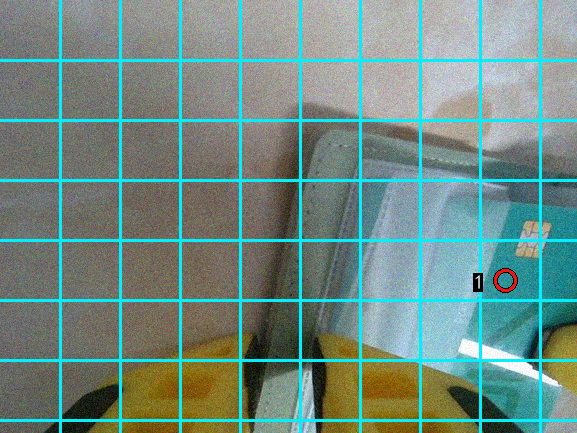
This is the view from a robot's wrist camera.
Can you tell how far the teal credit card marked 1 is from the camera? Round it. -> 0.11 metres from the camera.
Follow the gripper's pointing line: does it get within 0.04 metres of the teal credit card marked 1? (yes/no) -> no
